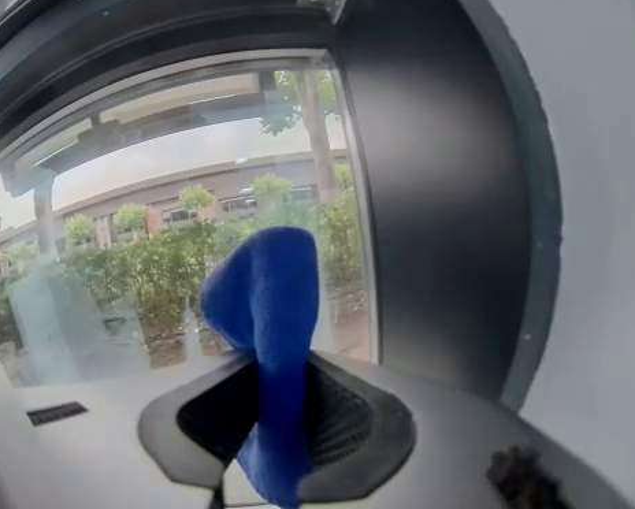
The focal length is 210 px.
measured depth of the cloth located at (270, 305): 9.1 centimetres
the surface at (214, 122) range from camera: 15.6 centimetres
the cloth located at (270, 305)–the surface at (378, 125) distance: 13.6 centimetres
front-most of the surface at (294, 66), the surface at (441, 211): The surface at (441, 211)
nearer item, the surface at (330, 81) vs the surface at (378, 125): The surface at (378, 125)
